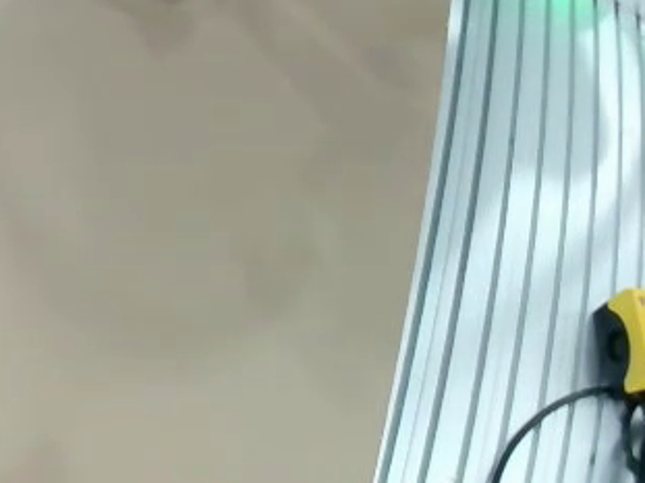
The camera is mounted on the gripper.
Using depth, how far is point [266, 5] from the ribbed metal rail at [542, 256]? Round it.
32 cm.

For point [502, 222] and point [121, 334], which is farther from the camera?
Point [502, 222].

Would you say the ribbed metal rail at [542, 256] sits under 26 cm away from the camera? Write 1 for yes and 0 for no.
0

Give the 3D distance separating point [567, 436] and point [121, 334]. Round it.
39 cm.

At what distance from the camera does point [113, 204] appear? Round it.
37 cm.

Answer this for the image: point [625, 384] closer to the camera than point [166, 25]? Write 1 for yes and 0 for no.
0

Say the depth of point [567, 436]. Round it.
57 cm.

